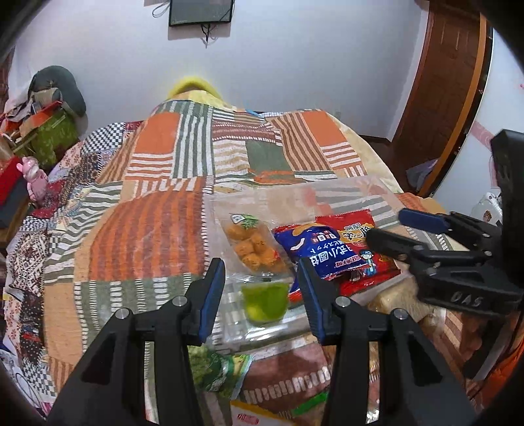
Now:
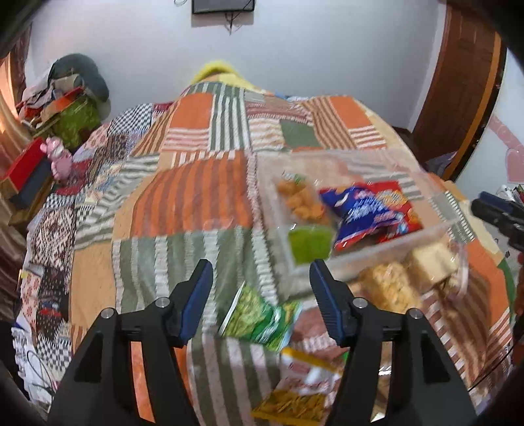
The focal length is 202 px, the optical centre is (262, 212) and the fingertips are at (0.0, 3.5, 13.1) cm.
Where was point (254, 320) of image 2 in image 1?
[202, 372]
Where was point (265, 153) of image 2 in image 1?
[226, 181]
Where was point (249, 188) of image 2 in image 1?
[202, 227]
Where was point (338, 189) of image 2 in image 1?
[296, 230]
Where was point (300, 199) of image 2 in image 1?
[250, 245]
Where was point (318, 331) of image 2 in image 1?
[270, 381]
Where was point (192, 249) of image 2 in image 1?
[144, 296]
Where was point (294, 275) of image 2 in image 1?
[244, 328]
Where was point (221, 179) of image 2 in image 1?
[174, 217]
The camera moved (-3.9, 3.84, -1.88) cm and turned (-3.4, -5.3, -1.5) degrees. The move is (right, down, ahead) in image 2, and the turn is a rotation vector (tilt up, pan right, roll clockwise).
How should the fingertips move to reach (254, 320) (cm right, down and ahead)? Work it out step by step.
Match in image 1: (202, 372)
Lens distortion: too large to triangulate
Estimated depth: about 17.0 cm
Right of the camera: about -0.7 cm
Down from the camera: about 10.2 cm
Offset = (right, down, depth) - fingertips = (-0.7, 10.2, 17.0) - (0.0, 3.5, 13.1) = (-0.7, 6.7, 3.9) cm
Between the fingers? no
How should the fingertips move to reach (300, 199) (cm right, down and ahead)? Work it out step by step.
Match in image 1: (250, 245)
Lens distortion: small
Corrected for the turn = (250, 245) rotated by (3.4, 5.3, 1.5) degrees = (268, 233)
Parallax in y = 233 - 199 = 34 px
Pixels from centre = 233 - 212 = 21 px
Depth = (focal length * move down - pixels from centre * move ahead) / parallax = (202 * 3.84 - 21 * (-1.88)) / 34 = (775.68 - (-39.48)) / 34 = 815.16 / 34 = 24.0 cm
Right of the camera = (x - centre x) * depth / focal length = (300 - 262) * 24.0 / 202 = 4.5 cm
Down from the camera = (y - centre y) * depth / focal length = (199 - 212) * 24.0 / 202 = -1.5 cm
Offset = (right, down, depth) - fingertips = (4.5, -1.5, 24.0) - (0.0, 3.5, 13.1) = (4.5, -5.0, 10.9) cm
Between the fingers? no
